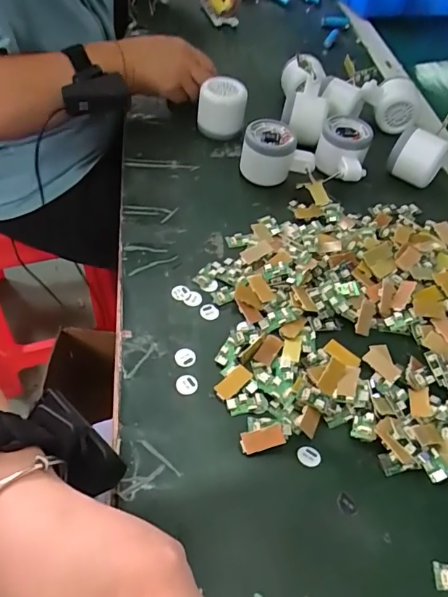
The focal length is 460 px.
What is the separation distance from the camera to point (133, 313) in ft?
1.34

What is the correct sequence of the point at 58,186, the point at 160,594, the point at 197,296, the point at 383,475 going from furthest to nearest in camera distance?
the point at 58,186
the point at 197,296
the point at 383,475
the point at 160,594

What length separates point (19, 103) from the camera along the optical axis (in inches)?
21.49

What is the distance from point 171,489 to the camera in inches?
12.26

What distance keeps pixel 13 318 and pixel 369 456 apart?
1173mm

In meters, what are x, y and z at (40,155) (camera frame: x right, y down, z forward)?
(-0.277, -0.216, 0.701)

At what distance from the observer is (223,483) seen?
1.051ft

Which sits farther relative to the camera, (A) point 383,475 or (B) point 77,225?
(B) point 77,225

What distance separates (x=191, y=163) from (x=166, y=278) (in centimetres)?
20.1

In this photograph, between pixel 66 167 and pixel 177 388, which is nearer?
pixel 177 388

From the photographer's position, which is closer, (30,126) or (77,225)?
(30,126)

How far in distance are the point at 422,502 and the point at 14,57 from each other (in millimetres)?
594

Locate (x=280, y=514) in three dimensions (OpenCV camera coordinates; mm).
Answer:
(38, 146, 313)

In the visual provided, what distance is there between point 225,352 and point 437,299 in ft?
0.70

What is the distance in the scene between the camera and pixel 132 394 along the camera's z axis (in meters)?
0.36

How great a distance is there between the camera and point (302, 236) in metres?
0.48

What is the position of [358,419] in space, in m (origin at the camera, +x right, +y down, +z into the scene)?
(0.106, 0.095, 0.364)

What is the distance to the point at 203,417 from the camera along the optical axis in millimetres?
352

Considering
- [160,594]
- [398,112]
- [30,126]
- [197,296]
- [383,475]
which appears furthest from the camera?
[398,112]

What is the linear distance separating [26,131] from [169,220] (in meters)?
0.23

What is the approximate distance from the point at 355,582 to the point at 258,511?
0.07 metres

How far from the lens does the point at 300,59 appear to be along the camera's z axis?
56.2cm

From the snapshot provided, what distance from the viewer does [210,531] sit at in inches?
11.77
